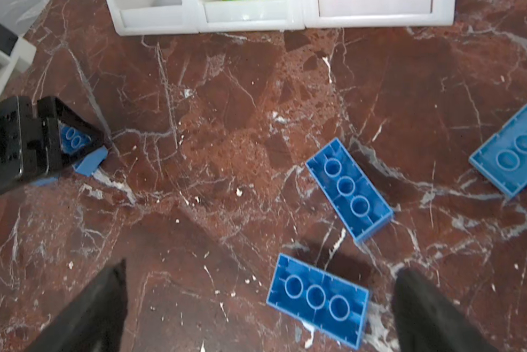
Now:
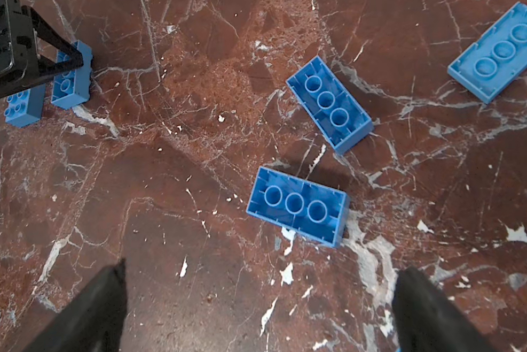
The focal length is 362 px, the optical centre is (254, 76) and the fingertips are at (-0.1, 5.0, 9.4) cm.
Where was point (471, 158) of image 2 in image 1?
[496, 255]
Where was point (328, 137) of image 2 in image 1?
[349, 226]
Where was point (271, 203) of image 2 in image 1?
[292, 294]
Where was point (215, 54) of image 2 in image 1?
[233, 123]
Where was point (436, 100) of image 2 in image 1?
[458, 189]
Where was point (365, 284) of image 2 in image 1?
out of view
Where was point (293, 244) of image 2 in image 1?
[314, 336]
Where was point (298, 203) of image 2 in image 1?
[320, 297]
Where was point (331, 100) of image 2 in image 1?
[351, 185]
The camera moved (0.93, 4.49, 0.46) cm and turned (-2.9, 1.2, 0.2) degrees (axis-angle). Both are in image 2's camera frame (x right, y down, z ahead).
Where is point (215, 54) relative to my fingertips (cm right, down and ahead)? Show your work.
In image 1: (233, 123)
Lens distortion: small, but non-square pixels can throw off triangulation
Estimated depth ~ 35.0 cm
Right of the camera ~ -3.7 cm
Down from the camera ~ -1.9 cm
From the fingertips = (right, down, depth) - fingertips = (-3.7, -1.9, 35.0) - (-0.1, 5.0, 9.4) = (-3.6, -6.9, 25.6) cm
Would closing now pinch that exact spot? no
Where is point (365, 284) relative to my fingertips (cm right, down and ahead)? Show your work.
In image 1: out of view, so can't triangulate
Estimated depth ~ 22.8 cm
Right of the camera ~ 7.1 cm
Down from the camera ~ 12.3 cm
From the fingertips = (right, down, depth) - fingertips = (7.1, 12.3, 22.8) - (-0.1, 5.0, 9.4) = (7.2, 7.3, 13.4) cm
Would closing now pinch that exact spot? no
